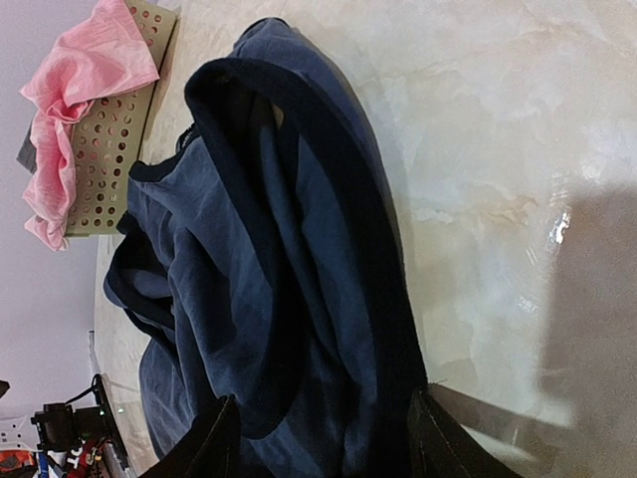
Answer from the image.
| which farther point <154, 223> or point <243, 278> | Point <154, 223>. |
| which farther point <510, 402> or point <46, 74> | Point <46, 74>. |
| which farther point <588, 363> or point <437, 81> | Point <437, 81>. |
| point <206, 383> camera range | 0.159 meters. |
| d(point <243, 278>, point <206, 383>) | 0.060 meters. |
| true distance point <588, 363> to point <437, 81> | 0.098 meters. |
| Euclidean distance point <46, 74> to point <154, 223> | 0.201 meters. |
